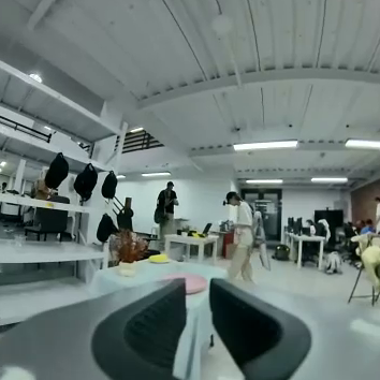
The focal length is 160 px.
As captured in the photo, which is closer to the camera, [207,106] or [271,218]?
[207,106]

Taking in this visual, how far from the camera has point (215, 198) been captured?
524.7 centimetres

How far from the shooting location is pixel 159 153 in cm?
520.3

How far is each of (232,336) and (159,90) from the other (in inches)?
118.21

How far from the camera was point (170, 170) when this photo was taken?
5.915 metres

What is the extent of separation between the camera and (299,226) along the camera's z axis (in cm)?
384.3

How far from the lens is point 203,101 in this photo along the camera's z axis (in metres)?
2.648

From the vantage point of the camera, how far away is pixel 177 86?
2350mm

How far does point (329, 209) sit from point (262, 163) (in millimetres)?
2961

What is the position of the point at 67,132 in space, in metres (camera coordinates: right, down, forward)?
(-1.478, -0.706, 1.649)

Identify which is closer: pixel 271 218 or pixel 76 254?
pixel 76 254

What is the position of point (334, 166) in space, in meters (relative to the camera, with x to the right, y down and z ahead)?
(4.836, -0.884, 4.305)

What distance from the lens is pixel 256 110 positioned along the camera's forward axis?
268.3 cm

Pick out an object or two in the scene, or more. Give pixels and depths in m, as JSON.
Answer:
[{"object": "plate", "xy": [192, 284], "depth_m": 0.753}]

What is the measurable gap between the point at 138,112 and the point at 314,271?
5036 mm

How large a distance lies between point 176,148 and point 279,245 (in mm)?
4251

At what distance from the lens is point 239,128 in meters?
3.344
